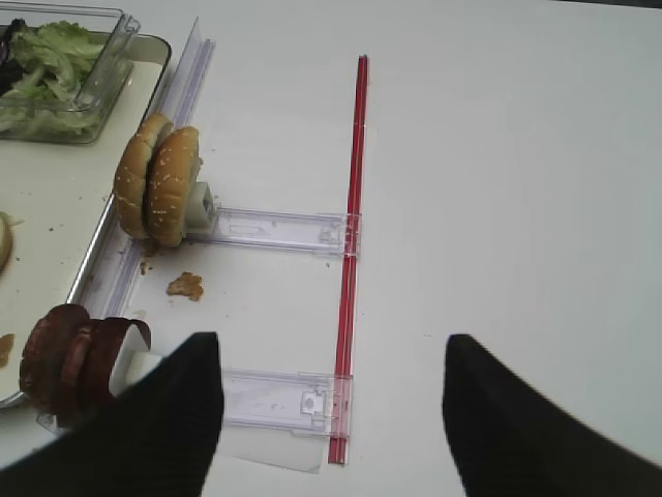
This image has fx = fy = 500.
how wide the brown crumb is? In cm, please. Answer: Approximately 2.5 cm.
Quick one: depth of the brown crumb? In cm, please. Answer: 37.2 cm, roughly.
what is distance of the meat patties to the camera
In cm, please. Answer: Depth: 27.8 cm.
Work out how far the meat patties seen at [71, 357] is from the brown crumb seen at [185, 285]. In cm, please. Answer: My estimate is 10.4 cm.
